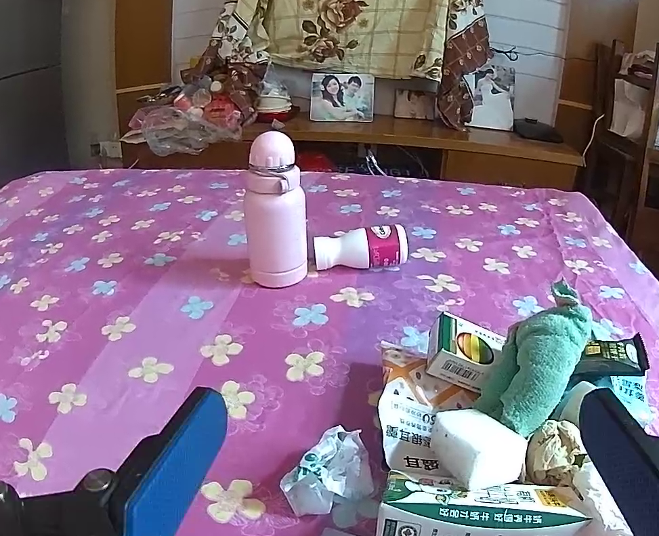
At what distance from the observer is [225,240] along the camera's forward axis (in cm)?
58.7

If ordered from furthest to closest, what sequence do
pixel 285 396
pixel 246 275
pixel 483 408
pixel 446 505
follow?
pixel 246 275, pixel 285 396, pixel 483 408, pixel 446 505

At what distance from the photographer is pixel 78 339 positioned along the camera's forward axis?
1.274 ft

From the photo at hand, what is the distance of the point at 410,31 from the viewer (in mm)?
1414

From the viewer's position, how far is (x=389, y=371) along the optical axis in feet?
1.000

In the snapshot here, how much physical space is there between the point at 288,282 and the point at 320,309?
5.7 cm

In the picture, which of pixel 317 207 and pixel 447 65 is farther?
pixel 447 65

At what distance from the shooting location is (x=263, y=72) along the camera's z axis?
152.8 cm

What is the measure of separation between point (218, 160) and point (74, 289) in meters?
1.116

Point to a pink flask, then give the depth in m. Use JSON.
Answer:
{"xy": [274, 213], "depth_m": 0.431}

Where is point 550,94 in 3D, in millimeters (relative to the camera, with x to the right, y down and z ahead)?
(942, -778, 1528)

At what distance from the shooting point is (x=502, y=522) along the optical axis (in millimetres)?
173

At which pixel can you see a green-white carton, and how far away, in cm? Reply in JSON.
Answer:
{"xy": [479, 521], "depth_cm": 17.6}

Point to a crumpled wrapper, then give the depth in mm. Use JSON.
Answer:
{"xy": [329, 471], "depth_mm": 239}

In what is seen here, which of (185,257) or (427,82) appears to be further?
(427,82)

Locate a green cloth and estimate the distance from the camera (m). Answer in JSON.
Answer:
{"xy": [529, 365], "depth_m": 0.250}

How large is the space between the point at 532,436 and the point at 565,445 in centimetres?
2.5

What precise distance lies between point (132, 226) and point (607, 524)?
709 millimetres

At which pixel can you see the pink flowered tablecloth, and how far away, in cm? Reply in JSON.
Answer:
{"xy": [61, 295], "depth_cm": 46.0}

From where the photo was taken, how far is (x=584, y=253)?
0.547 meters

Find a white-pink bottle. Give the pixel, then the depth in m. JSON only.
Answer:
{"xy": [360, 248], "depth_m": 0.486}

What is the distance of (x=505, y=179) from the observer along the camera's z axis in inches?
56.87

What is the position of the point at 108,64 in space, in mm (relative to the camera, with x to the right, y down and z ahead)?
(-1158, -998, 1702)
